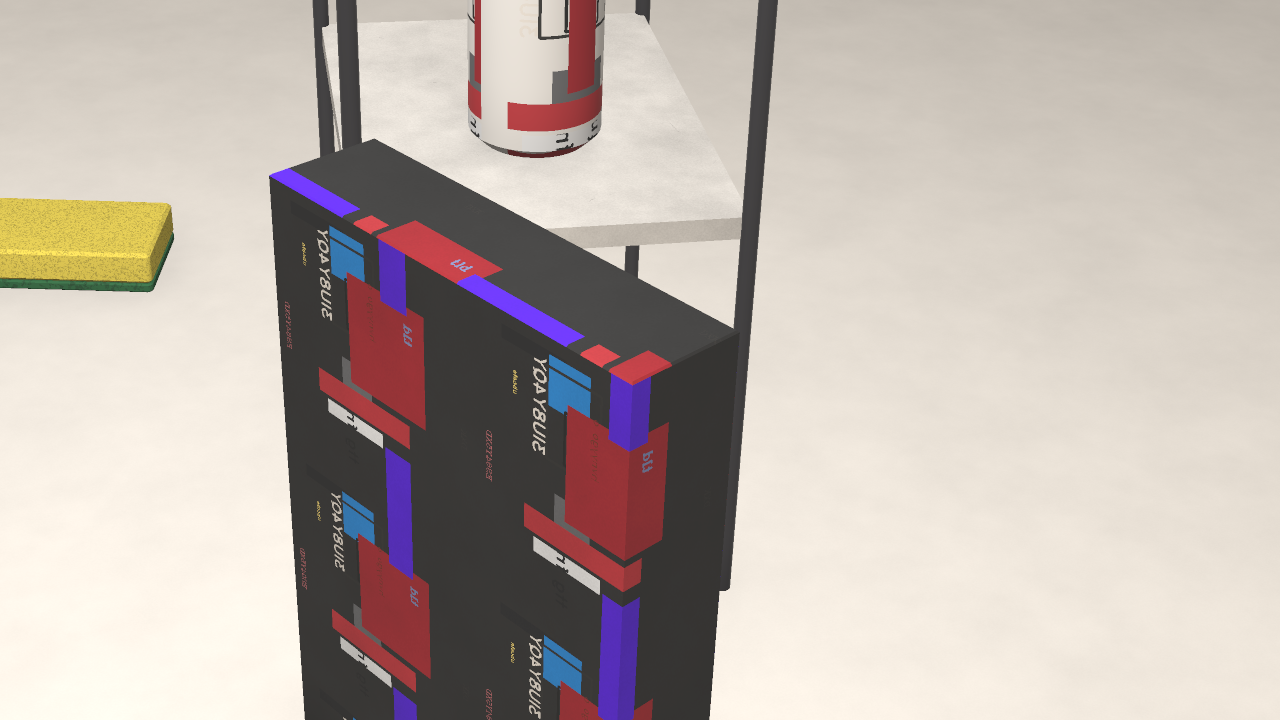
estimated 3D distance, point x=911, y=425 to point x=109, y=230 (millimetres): 512
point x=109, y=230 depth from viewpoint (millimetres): 1217
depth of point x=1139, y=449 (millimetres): 1102
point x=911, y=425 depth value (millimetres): 1113
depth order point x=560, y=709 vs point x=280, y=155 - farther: point x=280, y=155
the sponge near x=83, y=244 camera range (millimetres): 1200
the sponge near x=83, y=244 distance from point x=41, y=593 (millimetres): 313
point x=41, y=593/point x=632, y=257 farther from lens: point x=632, y=257
